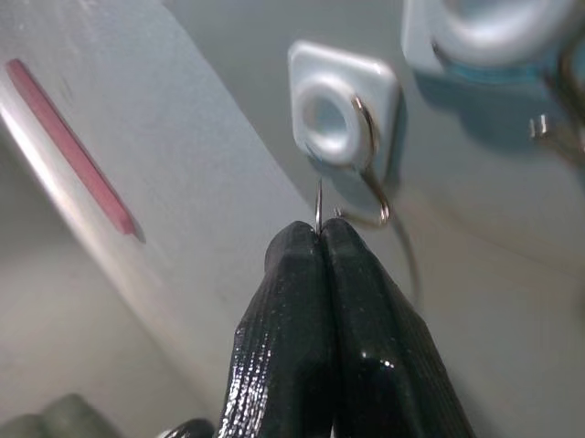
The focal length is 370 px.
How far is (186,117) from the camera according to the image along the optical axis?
228 millimetres

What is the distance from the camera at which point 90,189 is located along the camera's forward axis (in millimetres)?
532

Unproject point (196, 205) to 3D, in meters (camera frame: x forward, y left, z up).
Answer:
(0.307, 0.080, 0.007)

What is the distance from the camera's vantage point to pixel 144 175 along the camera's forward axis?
0.358 m

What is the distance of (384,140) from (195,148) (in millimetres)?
160

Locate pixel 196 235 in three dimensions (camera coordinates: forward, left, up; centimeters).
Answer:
(34.9, 9.0, -2.0)

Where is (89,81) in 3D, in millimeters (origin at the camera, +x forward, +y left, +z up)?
(327, 180, 118)

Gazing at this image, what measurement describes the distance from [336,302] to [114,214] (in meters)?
0.535

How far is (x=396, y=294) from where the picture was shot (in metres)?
0.067

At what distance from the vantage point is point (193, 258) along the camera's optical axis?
1.302 feet

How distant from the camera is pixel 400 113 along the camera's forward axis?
10.7 cm

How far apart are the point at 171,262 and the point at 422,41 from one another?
1.477ft

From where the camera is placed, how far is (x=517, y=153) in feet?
0.284

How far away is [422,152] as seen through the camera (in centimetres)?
10.8

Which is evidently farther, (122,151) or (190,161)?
(122,151)

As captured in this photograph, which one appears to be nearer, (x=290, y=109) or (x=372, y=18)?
(x=372, y=18)

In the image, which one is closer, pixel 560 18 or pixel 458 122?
pixel 560 18

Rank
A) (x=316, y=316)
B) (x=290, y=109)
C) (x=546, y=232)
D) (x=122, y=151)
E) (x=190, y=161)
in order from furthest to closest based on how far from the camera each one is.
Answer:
1. (x=122, y=151)
2. (x=190, y=161)
3. (x=290, y=109)
4. (x=546, y=232)
5. (x=316, y=316)

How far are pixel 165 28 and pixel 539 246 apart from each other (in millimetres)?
189

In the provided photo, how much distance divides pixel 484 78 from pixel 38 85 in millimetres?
588

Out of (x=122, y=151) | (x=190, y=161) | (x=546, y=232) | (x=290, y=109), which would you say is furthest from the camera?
(x=122, y=151)

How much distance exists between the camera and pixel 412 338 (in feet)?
0.197
